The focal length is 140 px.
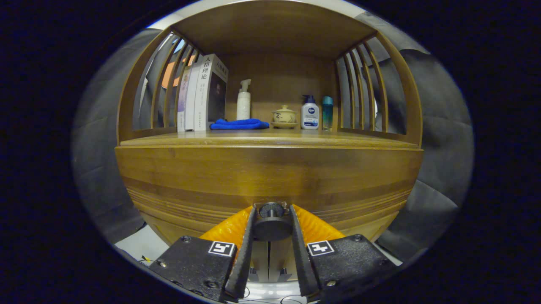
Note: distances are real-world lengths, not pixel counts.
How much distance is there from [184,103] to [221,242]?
0.37 meters

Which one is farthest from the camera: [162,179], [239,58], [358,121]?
[239,58]

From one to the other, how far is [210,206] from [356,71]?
0.51 m

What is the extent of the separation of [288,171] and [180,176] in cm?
11.9

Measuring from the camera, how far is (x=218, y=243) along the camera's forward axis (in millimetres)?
61

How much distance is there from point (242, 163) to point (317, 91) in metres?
0.46

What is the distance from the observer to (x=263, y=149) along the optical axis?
120 millimetres

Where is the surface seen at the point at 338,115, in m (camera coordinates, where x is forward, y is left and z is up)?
(0.451, -0.241, 0.169)

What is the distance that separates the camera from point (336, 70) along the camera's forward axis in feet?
1.29

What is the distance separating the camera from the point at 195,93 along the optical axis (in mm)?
274

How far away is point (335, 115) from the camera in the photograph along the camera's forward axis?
17.91 inches

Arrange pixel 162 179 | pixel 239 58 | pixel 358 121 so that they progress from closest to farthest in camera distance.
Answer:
pixel 162 179
pixel 358 121
pixel 239 58

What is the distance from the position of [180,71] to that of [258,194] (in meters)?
0.42

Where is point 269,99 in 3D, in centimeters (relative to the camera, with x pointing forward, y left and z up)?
(43.8, 1.8, 21.9)

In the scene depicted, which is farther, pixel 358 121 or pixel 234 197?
pixel 358 121

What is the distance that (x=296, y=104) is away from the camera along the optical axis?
1.460 feet

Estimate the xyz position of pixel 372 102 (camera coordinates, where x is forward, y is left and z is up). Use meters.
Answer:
(0.251, -0.251, 0.151)

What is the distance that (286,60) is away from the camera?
0.40 meters

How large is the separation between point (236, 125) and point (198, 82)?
0.18 m

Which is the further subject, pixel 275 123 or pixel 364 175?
pixel 275 123

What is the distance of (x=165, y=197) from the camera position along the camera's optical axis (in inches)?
5.16

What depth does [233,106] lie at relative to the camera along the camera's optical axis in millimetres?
439

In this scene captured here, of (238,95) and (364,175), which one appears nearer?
(364,175)
